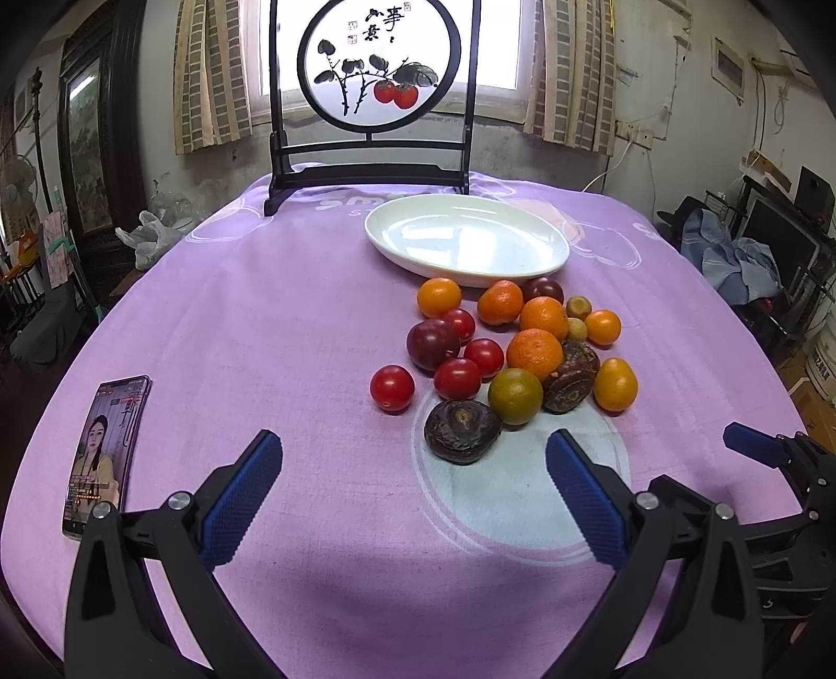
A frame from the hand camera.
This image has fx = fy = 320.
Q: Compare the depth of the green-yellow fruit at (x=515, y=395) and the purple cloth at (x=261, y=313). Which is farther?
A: Looks like the purple cloth.
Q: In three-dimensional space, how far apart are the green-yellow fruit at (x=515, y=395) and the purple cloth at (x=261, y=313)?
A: Just about 0.240 m.
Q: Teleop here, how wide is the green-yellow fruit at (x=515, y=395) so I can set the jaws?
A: About 0.035 m, judging by the image.
